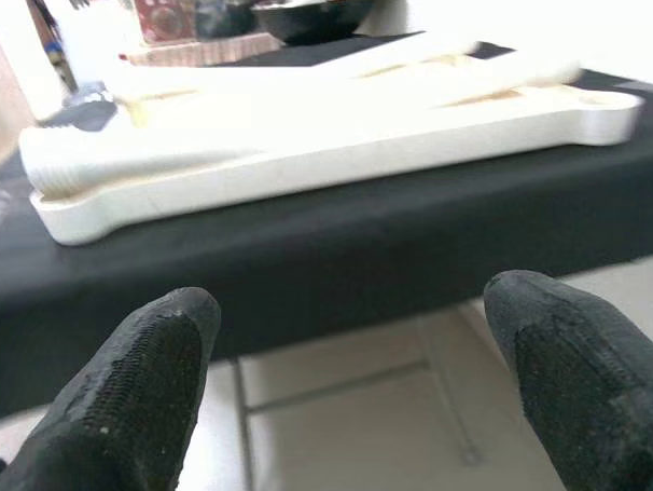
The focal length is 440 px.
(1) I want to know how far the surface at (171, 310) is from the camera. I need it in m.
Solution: 0.083 m
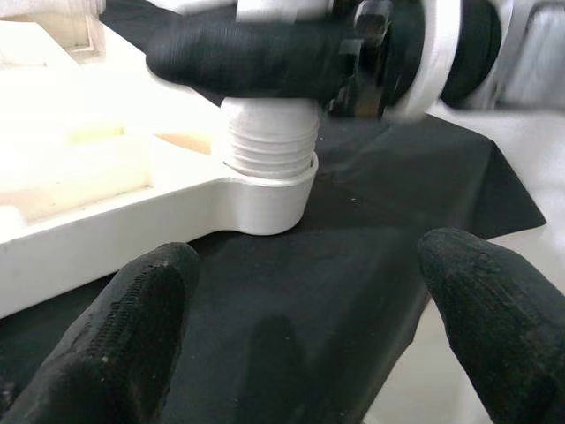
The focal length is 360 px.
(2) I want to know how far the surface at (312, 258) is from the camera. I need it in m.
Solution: 0.195 m
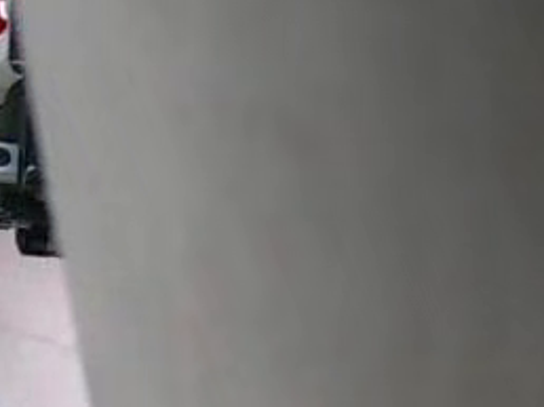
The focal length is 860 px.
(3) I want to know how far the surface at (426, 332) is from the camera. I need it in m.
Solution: 0.044 m
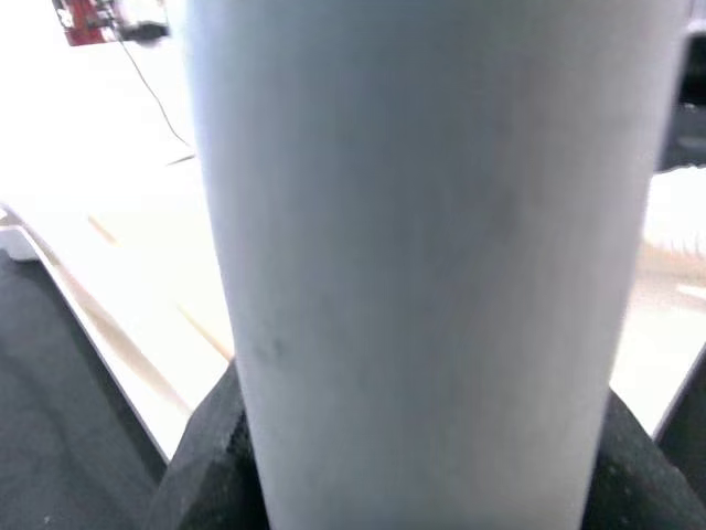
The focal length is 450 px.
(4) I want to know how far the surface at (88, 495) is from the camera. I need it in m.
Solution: 0.171 m
